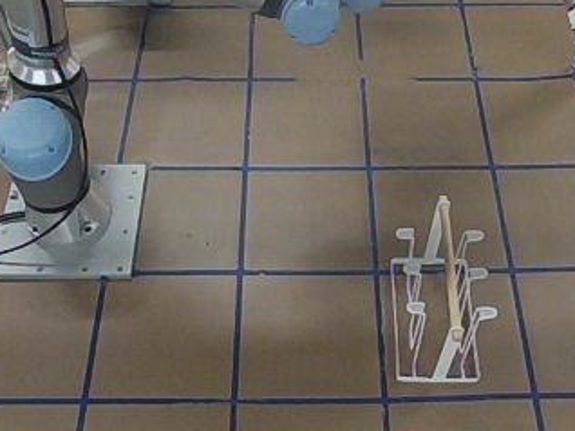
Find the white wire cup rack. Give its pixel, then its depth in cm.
(436, 317), 113.2 cm
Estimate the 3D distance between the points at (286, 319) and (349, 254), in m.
0.173
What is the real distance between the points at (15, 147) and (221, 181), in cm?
38.9
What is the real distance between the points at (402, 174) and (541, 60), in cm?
45.5
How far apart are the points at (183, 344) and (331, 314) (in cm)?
25.7
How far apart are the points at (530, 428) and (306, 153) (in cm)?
66.6
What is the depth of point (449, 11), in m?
1.524
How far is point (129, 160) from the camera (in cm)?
130.7
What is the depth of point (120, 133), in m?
1.346
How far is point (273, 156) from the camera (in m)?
1.315
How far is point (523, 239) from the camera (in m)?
1.216
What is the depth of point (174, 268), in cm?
118.7
